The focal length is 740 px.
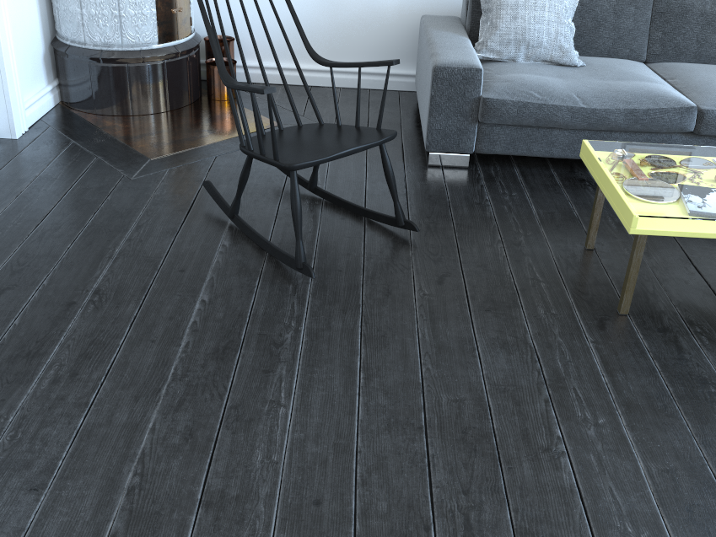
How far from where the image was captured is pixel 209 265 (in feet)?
8.41

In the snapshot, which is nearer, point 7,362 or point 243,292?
point 7,362

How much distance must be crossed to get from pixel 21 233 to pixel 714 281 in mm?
2481

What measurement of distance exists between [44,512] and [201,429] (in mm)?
393

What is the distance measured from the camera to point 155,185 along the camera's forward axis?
308cm

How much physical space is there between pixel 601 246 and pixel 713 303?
454 mm

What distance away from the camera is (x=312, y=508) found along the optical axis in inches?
67.4

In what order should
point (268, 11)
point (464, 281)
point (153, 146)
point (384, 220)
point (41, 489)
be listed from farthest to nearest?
point (268, 11) → point (153, 146) → point (384, 220) → point (464, 281) → point (41, 489)

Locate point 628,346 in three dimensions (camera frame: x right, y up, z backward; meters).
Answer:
(0.82, -0.24, -2.28)

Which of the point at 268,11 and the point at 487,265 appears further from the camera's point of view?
the point at 268,11

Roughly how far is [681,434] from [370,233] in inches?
50.9

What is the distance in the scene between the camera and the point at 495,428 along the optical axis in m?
1.95

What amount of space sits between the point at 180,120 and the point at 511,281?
2013 millimetres

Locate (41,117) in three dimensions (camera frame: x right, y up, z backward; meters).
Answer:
(-1.59, 0.76, -3.70)

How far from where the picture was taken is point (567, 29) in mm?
3496

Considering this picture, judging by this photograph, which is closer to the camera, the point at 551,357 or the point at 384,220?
the point at 551,357

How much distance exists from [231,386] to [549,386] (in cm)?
88

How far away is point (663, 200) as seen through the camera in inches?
428

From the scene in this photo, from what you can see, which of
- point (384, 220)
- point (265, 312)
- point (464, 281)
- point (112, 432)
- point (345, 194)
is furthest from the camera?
point (345, 194)

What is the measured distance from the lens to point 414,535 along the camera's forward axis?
1.66 metres

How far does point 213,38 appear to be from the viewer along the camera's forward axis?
99.9 inches

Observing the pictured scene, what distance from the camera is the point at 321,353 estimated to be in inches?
85.9

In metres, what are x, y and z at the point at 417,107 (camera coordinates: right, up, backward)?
(0.34, 0.90, -4.10)
